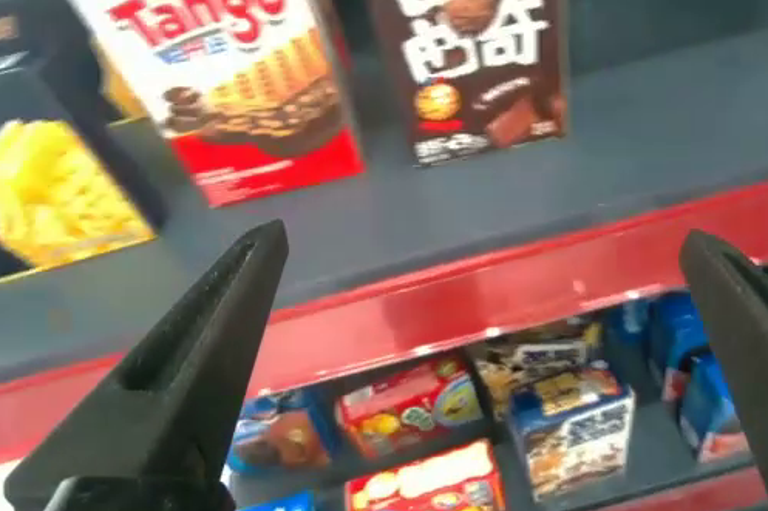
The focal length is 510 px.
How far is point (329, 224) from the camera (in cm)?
27.7
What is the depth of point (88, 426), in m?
0.07
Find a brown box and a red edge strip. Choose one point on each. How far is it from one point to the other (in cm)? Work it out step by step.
Brown box: pixel (472, 39), depth ~ 24.9 cm
Red edge strip: pixel (493, 294), depth ~ 25.0 cm
Offset across the image ~ 12.6 cm
Depth offset = 25.0 - 24.9 = 0.1 cm
Straight-line distance = sqrt(offset across the image**2 + depth offset**2) = sqrt(12.6**2 + 0.1**2) = 12.6 cm
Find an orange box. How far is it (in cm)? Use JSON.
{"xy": [434, 494], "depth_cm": 49.3}
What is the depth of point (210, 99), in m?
0.26
